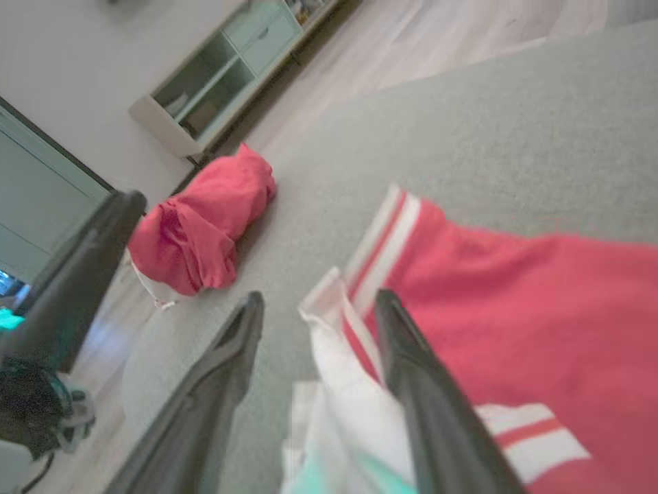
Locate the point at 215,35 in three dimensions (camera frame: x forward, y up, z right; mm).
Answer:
(2143, 1302, -700)

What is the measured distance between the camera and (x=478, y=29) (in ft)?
4.55

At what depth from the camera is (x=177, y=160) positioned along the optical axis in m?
2.13

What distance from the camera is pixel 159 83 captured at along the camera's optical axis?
6.566 ft

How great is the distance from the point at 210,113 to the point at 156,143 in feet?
1.25

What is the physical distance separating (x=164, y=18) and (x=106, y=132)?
73.7 centimetres

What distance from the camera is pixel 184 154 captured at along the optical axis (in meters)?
2.09

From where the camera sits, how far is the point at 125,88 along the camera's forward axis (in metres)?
1.90

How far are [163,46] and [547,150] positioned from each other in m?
2.35

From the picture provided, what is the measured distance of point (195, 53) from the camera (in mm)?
2090

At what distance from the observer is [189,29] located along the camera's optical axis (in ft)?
6.74

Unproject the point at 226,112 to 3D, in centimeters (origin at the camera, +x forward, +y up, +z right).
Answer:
(220.4, 85.7, -65.4)

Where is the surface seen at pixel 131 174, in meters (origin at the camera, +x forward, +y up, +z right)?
(1.991, 0.429, -1.169)

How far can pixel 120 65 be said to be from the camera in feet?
6.14

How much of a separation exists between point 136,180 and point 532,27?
6.657ft

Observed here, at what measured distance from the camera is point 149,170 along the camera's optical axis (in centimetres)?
204.0
